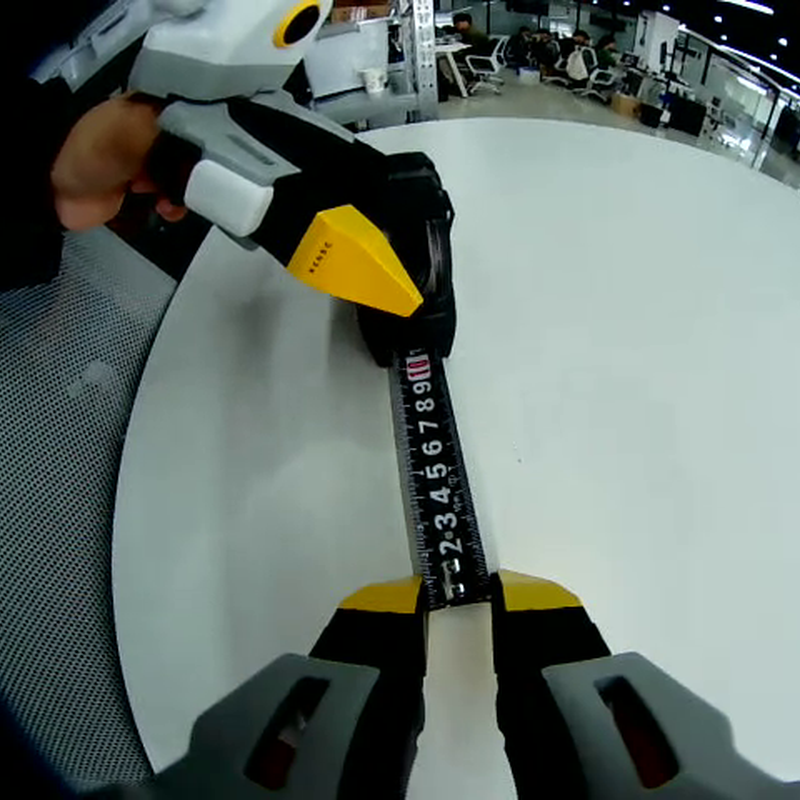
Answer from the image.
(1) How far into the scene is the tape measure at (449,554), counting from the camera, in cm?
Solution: 11.6
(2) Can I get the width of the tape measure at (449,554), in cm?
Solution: 2.3
